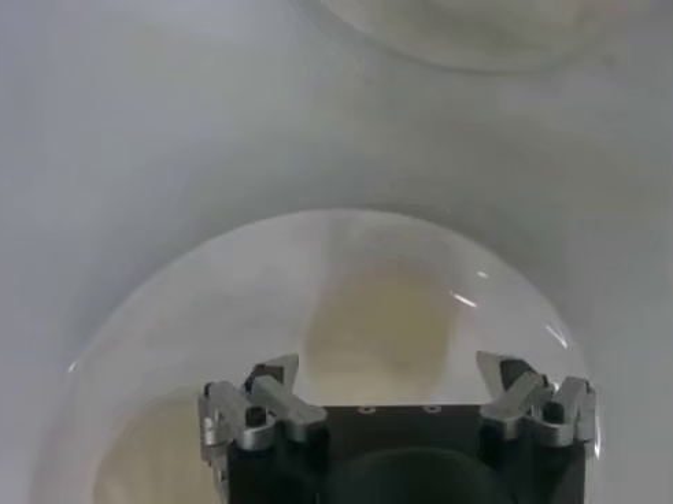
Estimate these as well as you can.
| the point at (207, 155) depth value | 0.258 metres |
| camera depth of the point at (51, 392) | 0.252 metres |
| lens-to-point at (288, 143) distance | 0.262 metres |
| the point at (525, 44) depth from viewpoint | 0.273 metres |
